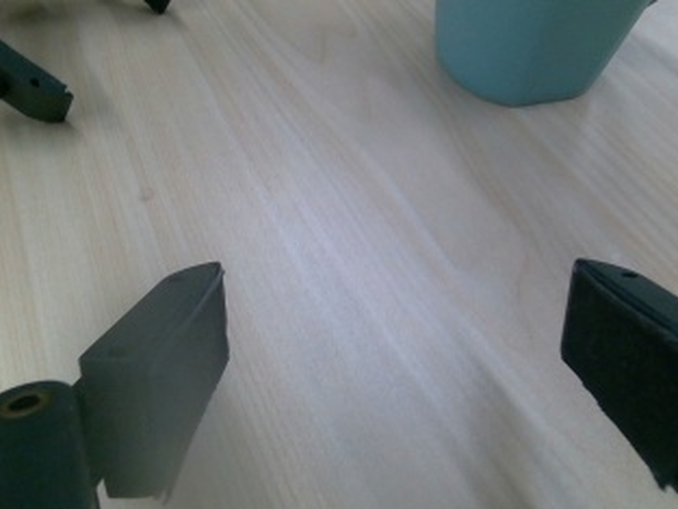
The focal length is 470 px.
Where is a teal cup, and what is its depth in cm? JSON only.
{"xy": [525, 50], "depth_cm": 16.6}
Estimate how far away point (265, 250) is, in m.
0.16
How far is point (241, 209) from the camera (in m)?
0.17
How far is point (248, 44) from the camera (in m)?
0.21
